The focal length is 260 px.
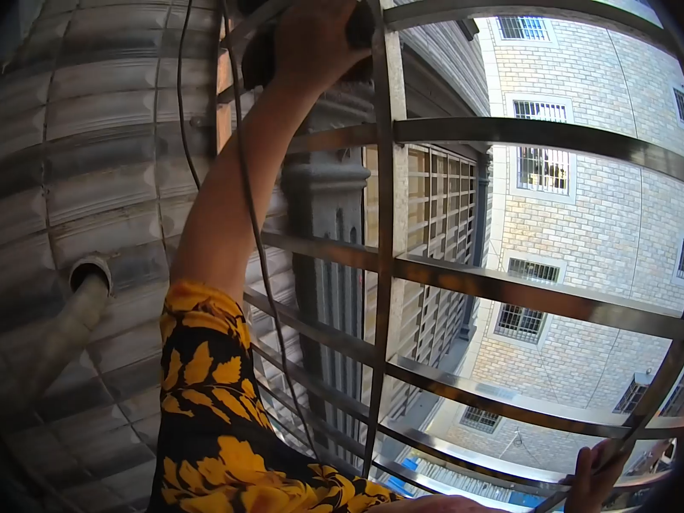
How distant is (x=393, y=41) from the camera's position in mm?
174

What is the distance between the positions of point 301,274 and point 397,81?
470 mm

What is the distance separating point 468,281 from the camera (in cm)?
18.9

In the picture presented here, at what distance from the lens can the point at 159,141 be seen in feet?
1.05

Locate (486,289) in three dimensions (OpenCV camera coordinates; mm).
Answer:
(110, 25, 178)

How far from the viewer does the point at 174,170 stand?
13.61 inches

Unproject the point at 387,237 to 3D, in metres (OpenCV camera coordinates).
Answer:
(0.038, -0.016, 0.222)

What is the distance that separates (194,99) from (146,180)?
164mm

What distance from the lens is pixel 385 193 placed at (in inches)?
8.32

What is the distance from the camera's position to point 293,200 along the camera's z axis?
0.53 meters

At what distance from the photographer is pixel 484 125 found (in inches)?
5.57

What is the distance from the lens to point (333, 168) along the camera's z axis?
0.52 metres

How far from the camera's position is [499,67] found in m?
4.87

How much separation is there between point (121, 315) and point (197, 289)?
0.28 meters

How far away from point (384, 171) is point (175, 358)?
223mm

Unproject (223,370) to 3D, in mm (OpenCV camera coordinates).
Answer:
(-85, 83, 165)
